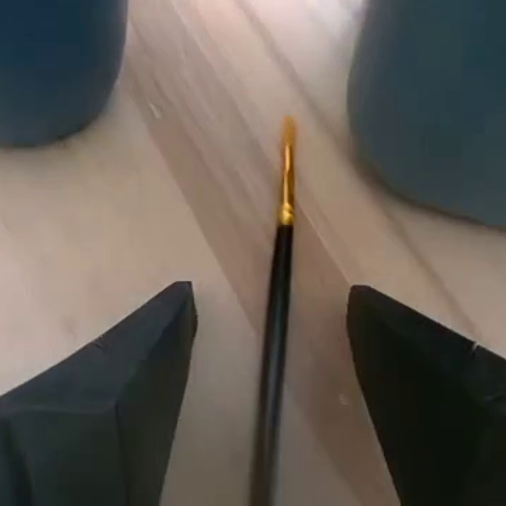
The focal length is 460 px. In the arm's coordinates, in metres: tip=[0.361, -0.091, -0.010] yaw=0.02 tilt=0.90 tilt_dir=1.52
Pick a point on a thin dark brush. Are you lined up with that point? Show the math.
Thin dark brush: at (277, 304)
Spot straight below the gripper: (278, 332)
Error right in the picture ~ -0.001 m
Error up in the picture ~ 0.006 m
Picture right, in the arm's axes = (cos(yaw), sin(yaw)) = (cos(0.02), sin(0.02)) = (1.000, 0.020)
Picture up, in the arm's axes = (-sin(yaw), cos(yaw)) = (-0.020, 1.000)
Move = error right * picture right + error up * picture up = -0.001 * (1.000, 0.020) + 0.006 * (-0.020, 1.000) = (-0.001, 0.006) m
Target = tip + move = (0.361, -0.091) + (-0.001, 0.006) = (0.360, -0.085) m
Length of the move = sqrt((-0.001)**2 + 0.006**2) = 0.006 m
Lined up (within 0.02 m)? 0.006 < 0.02, so yes
